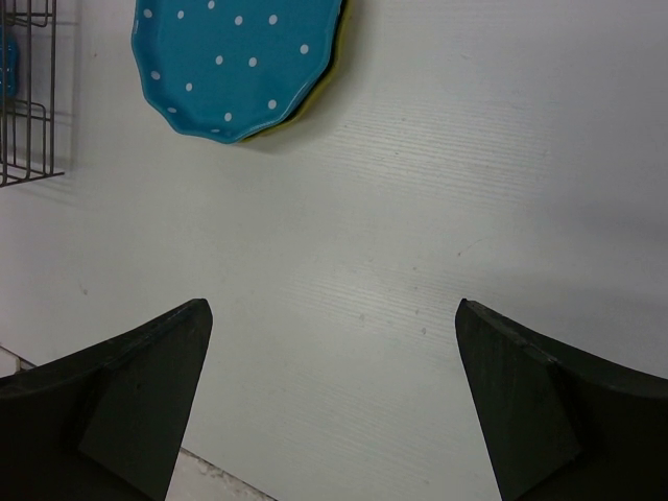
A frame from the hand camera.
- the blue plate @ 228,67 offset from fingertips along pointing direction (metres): 0.251
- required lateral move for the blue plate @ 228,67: left
